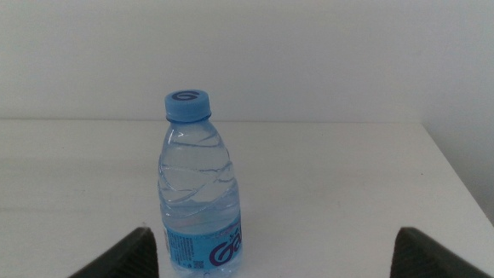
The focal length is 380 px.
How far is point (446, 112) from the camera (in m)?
0.622
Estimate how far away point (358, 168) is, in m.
0.510
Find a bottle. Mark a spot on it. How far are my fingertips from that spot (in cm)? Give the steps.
Where the fingertips would meet: pixel (272, 259), depth ~ 11.9 cm
Bottle: pixel (198, 193), depth ~ 28.6 cm
Ahead = object depth - fingertip depth = 28.6 - 11.9 = 16.7 cm
Right of the fingertips ~ -4.5 cm
Down from the fingertips ~ -0.4 cm
Straight-line distance = sqrt(ahead**2 + right**2 + down**2) = sqrt(16.7**2 + (-4.5)**2 + (-0.4)**2) = 17.3 cm
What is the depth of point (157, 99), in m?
0.643
